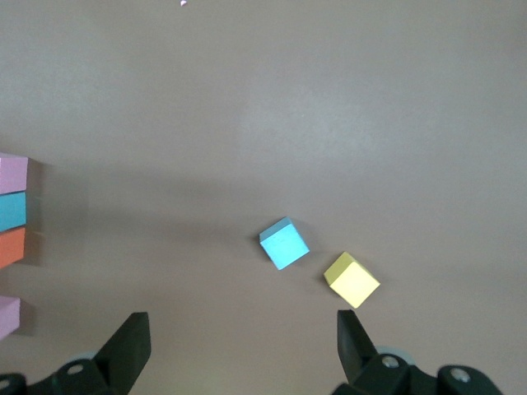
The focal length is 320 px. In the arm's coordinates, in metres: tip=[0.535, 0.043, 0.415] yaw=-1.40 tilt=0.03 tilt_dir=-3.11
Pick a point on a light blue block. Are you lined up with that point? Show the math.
Light blue block: at (282, 242)
Spot straight below the gripper: (258, 198)
Gap right in the image ≈ 0.041 m
Gap up in the image ≈ -0.067 m
Image right, in the arm's axes = (cos(yaw), sin(yaw)) = (cos(-1.40), sin(-1.40)) = (0.170, -0.985)
Image up, in the arm's axes = (-sin(yaw), cos(yaw)) = (0.985, 0.170)
Move = gap right × image right + gap up × image up = 0.041 × (0.170, -0.985) + (-0.067) × (0.985, 0.170) = (-0.059, -0.052) m
Target = tip + move = (0.535, 0.043) + (-0.059, -0.052) = (0.476, -0.009) m
Distance to move = √((-0.059)² + (-0.052)²) = 0.079 m
Lined up (within 0.02 m)? 0.079 ≥ 0.02, so no
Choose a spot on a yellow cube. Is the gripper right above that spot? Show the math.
Yellow cube: at (348, 279)
Spot straight below the gripper: (258, 198)
Gap right in the image ≈ 0.154 m
Gap up in the image ≈ -0.134 m
Image right, in the arm's axes = (cos(yaw), sin(yaw)) = (cos(-1.40), sin(-1.40)) = (0.170, -0.985)
Image up, in the arm's axes = (-sin(yaw), cos(yaw)) = (0.985, 0.170)
Move = gap right × image right + gap up × image up = 0.154 × (0.170, -0.985) + (-0.134) × (0.985, 0.170) = (-0.106, -0.174) m
Target = tip + move = (0.535, 0.043) + (-0.106, -0.174) = (0.429, -0.131) m
Distance to move = √((-0.106)² + (-0.174)²) = 0.204 m
Lined up (within 0.02 m)? 0.204 ≥ 0.02, so no
